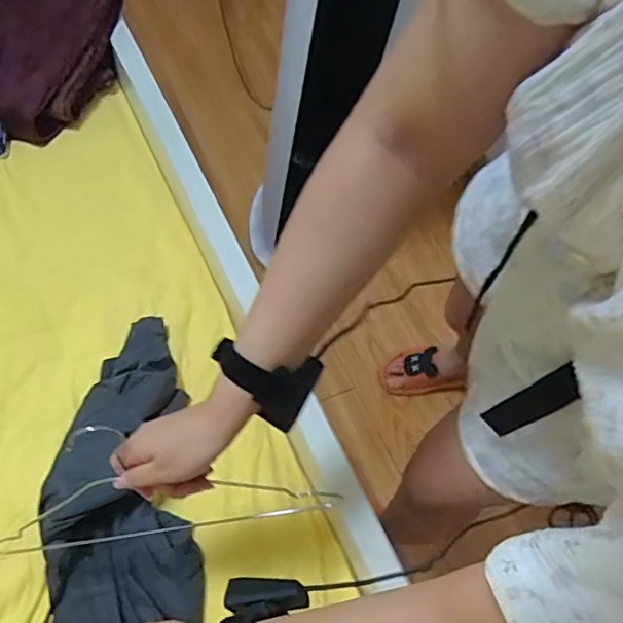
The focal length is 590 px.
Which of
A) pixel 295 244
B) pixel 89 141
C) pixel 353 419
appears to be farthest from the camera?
pixel 353 419

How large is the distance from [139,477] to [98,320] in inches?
17.51

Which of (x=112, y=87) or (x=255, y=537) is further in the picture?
(x=112, y=87)

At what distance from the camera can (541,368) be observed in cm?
57.7

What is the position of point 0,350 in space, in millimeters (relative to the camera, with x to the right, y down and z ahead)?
(-477, 60, 833)

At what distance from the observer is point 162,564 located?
0.684 meters

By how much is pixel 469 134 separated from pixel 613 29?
13.5 cm

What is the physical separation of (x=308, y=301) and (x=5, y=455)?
0.575m

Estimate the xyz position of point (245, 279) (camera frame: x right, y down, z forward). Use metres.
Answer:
(-0.121, -0.047, 1.028)

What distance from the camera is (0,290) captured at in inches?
34.31

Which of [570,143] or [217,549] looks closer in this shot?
[570,143]

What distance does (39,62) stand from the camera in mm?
1046

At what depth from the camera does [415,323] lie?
1.559 meters

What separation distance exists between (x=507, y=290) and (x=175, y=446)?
0.365 meters

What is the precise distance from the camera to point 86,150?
1.067 metres

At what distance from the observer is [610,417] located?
321 mm

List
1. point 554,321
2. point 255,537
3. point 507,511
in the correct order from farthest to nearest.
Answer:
point 507,511 > point 255,537 > point 554,321

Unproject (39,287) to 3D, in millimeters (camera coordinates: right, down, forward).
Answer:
(-431, -35, 885)

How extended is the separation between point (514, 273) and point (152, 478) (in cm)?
39.3

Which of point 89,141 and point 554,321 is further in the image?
point 89,141

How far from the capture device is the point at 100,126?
1091mm

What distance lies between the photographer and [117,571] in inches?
26.27

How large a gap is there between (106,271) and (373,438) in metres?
0.897
